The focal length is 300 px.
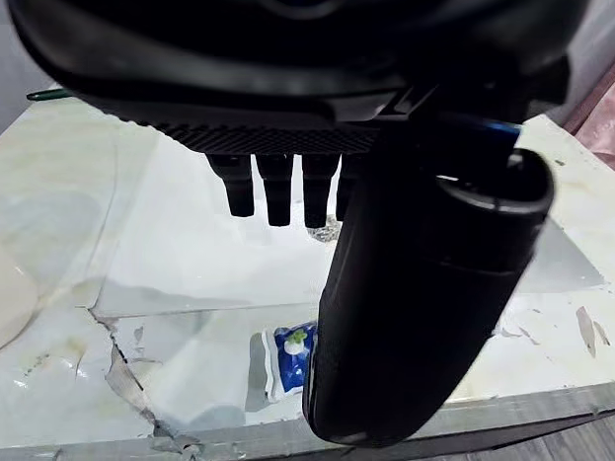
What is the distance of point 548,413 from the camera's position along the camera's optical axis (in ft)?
0.627

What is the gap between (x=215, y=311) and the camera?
9.70 inches

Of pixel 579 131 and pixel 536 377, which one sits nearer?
pixel 536 377

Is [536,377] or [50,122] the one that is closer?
[536,377]

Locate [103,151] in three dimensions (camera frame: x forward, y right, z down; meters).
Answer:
(0.403, -0.263, -0.101)

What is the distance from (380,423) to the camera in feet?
0.245

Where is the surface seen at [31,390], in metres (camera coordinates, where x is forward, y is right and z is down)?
(0.197, -0.179, 0.104)

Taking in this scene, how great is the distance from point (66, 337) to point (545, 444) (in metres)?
1.160

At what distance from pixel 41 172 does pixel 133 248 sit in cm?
18.8

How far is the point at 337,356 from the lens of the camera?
0.069 meters

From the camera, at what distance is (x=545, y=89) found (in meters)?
0.048

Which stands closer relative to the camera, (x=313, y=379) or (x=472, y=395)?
(x=313, y=379)

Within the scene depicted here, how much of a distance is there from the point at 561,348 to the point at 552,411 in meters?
0.053

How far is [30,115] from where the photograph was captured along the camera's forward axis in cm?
46.1

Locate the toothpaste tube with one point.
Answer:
[287, 360]

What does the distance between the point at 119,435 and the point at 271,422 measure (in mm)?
91

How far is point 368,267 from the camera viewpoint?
0.057m

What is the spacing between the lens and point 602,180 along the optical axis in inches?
15.83
